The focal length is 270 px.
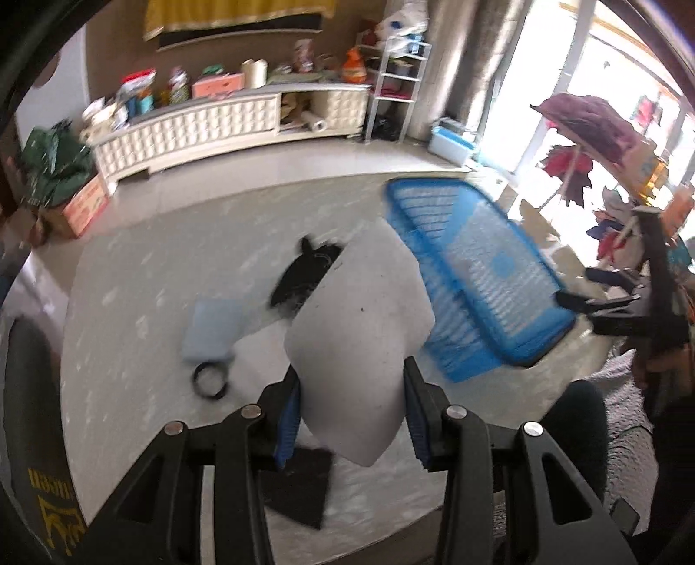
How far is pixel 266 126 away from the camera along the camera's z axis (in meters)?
1.322

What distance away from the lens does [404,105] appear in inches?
63.61

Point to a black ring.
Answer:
[211,380]

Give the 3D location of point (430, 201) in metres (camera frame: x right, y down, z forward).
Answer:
(0.118, -0.130, 0.359)

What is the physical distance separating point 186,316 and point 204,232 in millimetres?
167

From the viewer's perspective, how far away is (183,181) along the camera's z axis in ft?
3.780

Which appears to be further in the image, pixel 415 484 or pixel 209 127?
pixel 209 127

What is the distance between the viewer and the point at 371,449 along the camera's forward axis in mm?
105

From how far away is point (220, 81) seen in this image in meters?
0.938

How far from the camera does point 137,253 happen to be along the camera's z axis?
36.0cm

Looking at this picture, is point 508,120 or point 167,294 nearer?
point 167,294

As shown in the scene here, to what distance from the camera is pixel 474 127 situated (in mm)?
1714

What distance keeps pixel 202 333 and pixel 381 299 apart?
0.914 ft

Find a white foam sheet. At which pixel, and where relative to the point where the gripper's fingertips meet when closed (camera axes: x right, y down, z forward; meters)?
(361, 322), offset (0.005, -0.022, -0.025)

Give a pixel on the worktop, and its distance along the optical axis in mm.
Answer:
(130, 304), 304 mm

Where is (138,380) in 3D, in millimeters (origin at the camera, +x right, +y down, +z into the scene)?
(-274, 117, 247)

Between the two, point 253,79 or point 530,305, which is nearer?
point 530,305

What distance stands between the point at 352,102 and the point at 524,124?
4.373ft

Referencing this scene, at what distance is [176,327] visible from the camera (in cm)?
30.3

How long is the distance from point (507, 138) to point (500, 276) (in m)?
2.038
